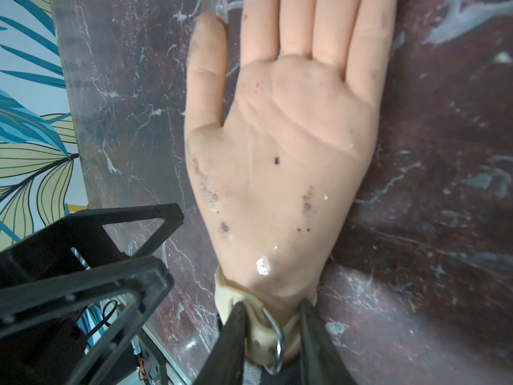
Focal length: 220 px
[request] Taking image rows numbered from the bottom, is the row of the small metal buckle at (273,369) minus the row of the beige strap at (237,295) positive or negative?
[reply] negative
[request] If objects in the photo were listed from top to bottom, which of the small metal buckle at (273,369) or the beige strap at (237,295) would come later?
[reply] the small metal buckle
